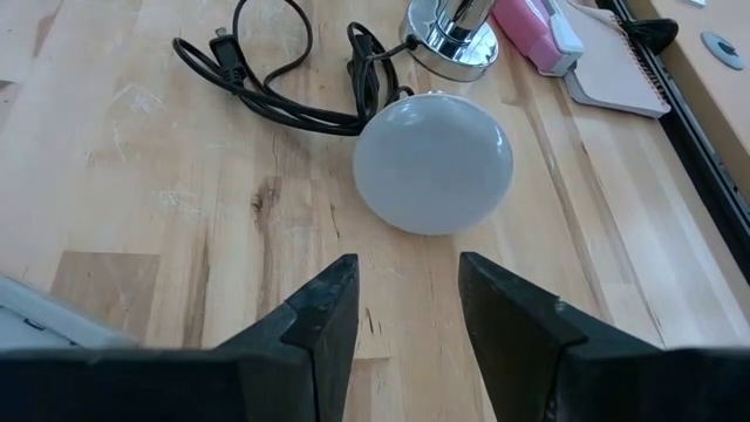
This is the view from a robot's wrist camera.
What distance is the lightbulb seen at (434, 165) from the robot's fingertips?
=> The separation between the fingertips and the lightbulb seen at (434, 165) measures 13.1 cm.
